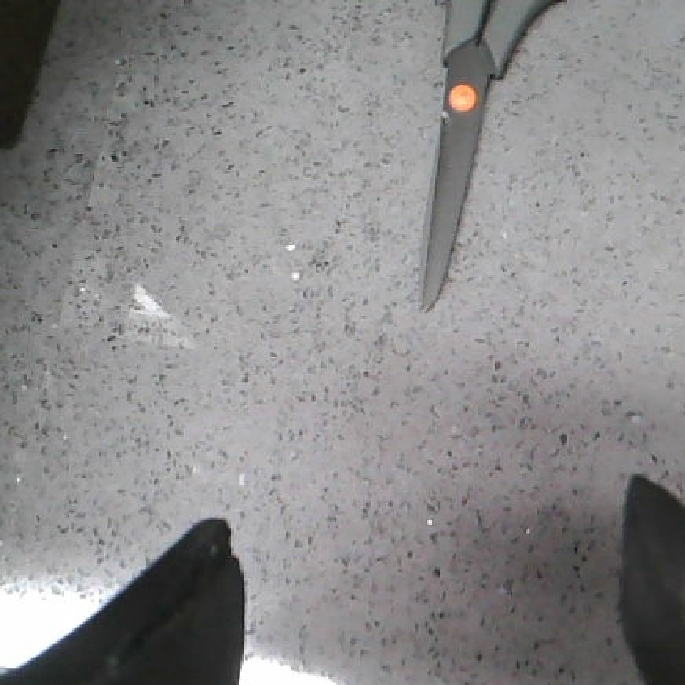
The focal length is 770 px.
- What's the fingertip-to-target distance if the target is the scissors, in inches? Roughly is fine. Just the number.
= 9
